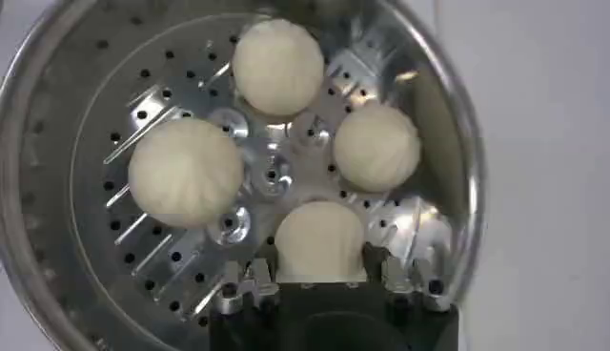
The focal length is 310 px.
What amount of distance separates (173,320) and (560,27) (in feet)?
1.941

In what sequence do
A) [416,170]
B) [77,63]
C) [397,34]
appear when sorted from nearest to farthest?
[77,63], [397,34], [416,170]

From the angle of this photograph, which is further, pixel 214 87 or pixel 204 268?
pixel 214 87

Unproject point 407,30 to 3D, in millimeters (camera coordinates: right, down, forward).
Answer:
(77, -114, 236)

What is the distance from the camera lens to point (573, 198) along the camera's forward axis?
0.395 m

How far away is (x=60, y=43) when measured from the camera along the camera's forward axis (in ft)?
0.542

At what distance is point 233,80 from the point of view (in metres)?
0.258

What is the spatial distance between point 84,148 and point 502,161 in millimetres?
464

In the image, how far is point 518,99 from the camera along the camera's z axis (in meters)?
0.420

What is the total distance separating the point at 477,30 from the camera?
0.471 meters

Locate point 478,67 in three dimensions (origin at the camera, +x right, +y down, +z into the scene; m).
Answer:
(0.260, -0.171, 0.466)

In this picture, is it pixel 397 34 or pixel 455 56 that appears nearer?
pixel 397 34

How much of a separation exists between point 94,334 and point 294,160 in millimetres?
173

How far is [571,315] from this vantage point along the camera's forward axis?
1.190 feet

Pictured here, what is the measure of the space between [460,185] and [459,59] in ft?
1.154

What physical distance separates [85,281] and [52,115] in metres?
0.103

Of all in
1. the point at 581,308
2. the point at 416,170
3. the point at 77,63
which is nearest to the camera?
the point at 77,63

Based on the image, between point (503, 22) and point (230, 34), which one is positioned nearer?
point (230, 34)

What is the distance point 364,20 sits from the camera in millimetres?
248

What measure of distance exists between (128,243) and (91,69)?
4.79 inches

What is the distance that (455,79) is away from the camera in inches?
9.22

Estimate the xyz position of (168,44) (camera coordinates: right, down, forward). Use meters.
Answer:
(-0.111, -0.109, 0.247)

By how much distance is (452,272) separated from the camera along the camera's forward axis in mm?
217
